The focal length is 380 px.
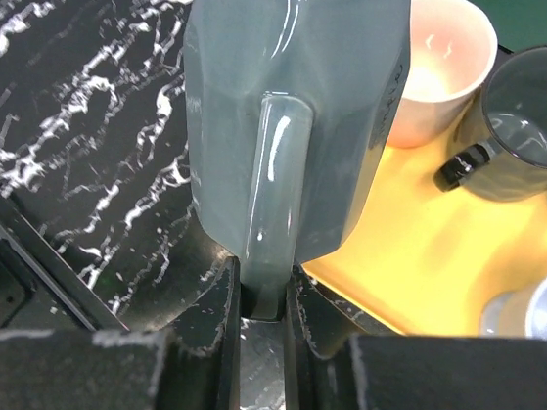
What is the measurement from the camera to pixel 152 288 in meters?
0.334

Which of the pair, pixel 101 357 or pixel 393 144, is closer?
pixel 101 357

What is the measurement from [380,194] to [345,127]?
22.4 centimetres

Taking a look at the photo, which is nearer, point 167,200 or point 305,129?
point 305,129

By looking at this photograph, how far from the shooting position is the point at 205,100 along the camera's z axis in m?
0.119

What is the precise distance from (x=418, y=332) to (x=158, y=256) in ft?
0.749

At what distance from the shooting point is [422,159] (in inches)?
13.27

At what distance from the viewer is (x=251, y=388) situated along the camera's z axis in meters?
0.301

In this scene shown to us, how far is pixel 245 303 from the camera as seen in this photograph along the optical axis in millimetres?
121

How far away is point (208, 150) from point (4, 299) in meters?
0.320

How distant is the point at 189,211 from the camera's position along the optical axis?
350mm

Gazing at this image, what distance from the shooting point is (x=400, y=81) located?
0.419 feet

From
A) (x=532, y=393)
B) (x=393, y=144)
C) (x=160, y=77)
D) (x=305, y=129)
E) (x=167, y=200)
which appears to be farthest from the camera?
(x=160, y=77)

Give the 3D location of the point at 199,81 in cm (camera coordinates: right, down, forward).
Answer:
(-2.3, -3.8, 11.8)

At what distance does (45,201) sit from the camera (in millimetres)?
370

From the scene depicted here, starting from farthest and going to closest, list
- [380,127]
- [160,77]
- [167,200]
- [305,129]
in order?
[160,77] > [167,200] > [380,127] > [305,129]

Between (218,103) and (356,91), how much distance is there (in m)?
0.041

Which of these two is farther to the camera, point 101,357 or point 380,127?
point 380,127

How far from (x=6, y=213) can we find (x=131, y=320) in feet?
0.570

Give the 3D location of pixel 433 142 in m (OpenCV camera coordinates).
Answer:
(0.141, -0.055, 0.341)

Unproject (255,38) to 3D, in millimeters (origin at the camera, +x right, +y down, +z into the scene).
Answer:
(-5, -44, 102)

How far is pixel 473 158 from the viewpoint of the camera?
0.254 m

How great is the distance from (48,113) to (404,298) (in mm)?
393
